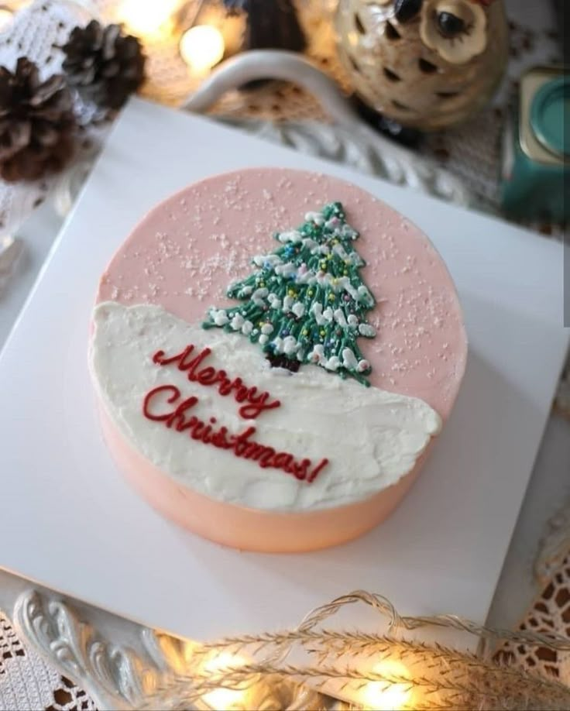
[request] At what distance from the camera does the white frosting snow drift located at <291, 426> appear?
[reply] 56.3 cm
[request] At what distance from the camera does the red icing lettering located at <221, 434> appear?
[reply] 55.7 cm
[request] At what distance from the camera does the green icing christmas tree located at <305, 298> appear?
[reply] 58.2 cm
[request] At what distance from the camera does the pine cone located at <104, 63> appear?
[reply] 67.4 cm
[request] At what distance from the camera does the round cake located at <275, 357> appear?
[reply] 57.3 cm
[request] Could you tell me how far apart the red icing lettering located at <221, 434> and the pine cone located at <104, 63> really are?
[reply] 21.7 cm
